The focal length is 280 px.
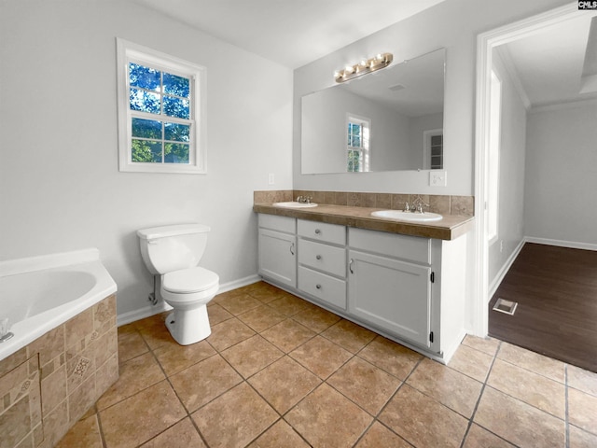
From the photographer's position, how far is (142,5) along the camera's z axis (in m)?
2.10

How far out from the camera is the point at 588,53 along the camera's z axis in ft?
10.1

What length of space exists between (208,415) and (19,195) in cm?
169

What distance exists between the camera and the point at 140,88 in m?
2.22

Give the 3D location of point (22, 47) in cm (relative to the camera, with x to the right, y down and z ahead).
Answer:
(-163, -105, 167)

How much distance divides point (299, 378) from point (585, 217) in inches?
214

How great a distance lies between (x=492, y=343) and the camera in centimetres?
190

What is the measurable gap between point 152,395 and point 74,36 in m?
2.25

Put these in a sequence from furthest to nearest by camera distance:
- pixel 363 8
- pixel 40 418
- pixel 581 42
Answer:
1. pixel 581 42
2. pixel 363 8
3. pixel 40 418

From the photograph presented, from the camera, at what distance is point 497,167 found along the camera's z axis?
2809mm

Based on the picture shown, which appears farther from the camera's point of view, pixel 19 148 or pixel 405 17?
pixel 405 17

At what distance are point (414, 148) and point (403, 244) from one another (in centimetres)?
89

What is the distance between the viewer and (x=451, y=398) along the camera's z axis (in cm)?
142

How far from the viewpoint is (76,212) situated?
75.5 inches

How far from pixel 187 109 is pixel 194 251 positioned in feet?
4.11

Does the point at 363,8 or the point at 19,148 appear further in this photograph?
the point at 363,8

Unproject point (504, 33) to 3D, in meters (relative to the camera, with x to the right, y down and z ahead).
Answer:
(1.27, -1.18, 1.75)

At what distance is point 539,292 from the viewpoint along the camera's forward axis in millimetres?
2738

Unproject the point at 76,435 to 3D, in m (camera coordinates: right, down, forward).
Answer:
(-0.96, 0.91, 1.22)

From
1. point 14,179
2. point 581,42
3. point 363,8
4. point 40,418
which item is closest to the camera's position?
point 40,418

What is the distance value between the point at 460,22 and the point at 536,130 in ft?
13.4

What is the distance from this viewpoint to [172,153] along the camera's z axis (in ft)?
7.98

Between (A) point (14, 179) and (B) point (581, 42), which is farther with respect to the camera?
(B) point (581, 42)
